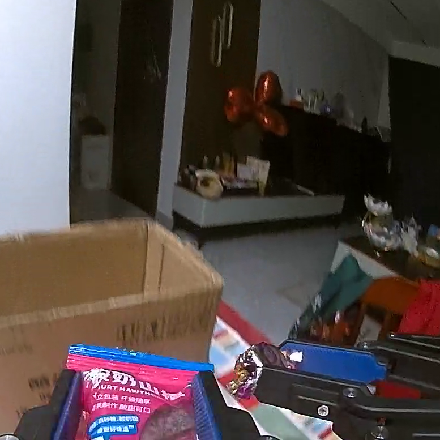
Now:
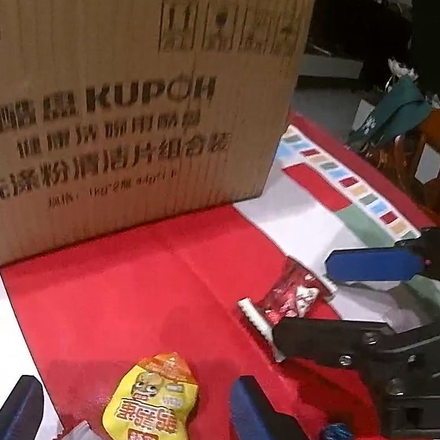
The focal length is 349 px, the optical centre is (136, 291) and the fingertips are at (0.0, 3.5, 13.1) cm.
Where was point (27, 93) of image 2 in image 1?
[45, 372]
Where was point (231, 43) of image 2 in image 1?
[162, 336]
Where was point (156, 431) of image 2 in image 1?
out of view
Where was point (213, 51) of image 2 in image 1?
[150, 342]
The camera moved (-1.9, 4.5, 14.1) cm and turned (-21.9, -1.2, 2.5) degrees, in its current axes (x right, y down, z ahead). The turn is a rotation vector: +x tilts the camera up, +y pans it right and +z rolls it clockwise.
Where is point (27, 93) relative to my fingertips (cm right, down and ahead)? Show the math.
Same point in image 1: (45, 372)
Lens distortion: too large to triangulate
Estimated depth: about 11.7 cm
Right of the camera: about -4.3 cm
Down from the camera: about -7.8 cm
From the fingertips = (right, down, depth) - fingertips = (-4.3, -7.8, 11.7) - (0.0, 3.5, 13.1) = (-4.3, -11.3, -1.4) cm
Would closing now pinch that exact spot? no
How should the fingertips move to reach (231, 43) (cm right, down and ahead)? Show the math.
Same point in image 1: (162, 336)
Lens distortion: too large to triangulate
Estimated depth: about 12.9 cm
Right of the camera: about 4.5 cm
Down from the camera: about -11.6 cm
From the fingertips = (right, down, depth) - fingertips = (4.5, -11.6, 12.9) - (0.0, 3.5, 13.1) = (4.5, -15.1, -0.2) cm
Would closing now pinch that exact spot? no
